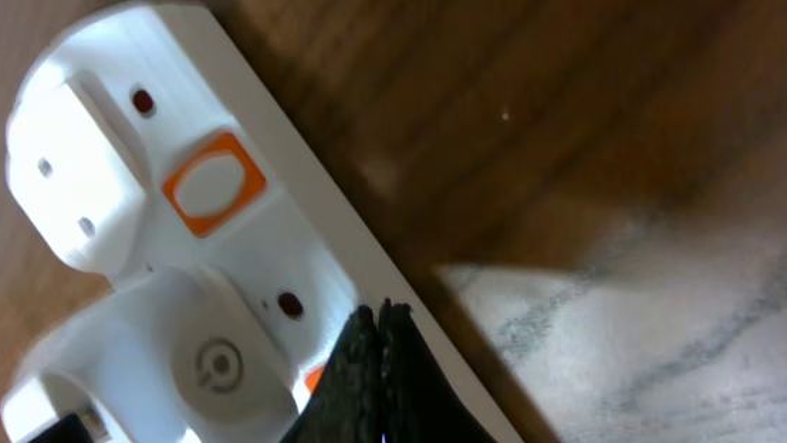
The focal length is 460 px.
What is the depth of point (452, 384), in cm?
10.4
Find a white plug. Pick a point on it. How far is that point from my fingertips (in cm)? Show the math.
Where the fingertips would meet: at (362, 354), depth ≈ 9.5 cm
White plug: at (76, 186), depth ≈ 11.1 cm
Forward = object depth − fingertip depth = 11.1 − 9.5 = 1.6 cm
Right of the fingertips ≈ -6.9 cm
Down from the fingertips ≈ -3.4 cm
Straight-line distance = √(forward² + right² + down²) = √(1.6² + (-6.9)² + (-3.4)²) = 7.9 cm
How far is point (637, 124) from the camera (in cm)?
8.1
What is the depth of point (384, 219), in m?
0.110
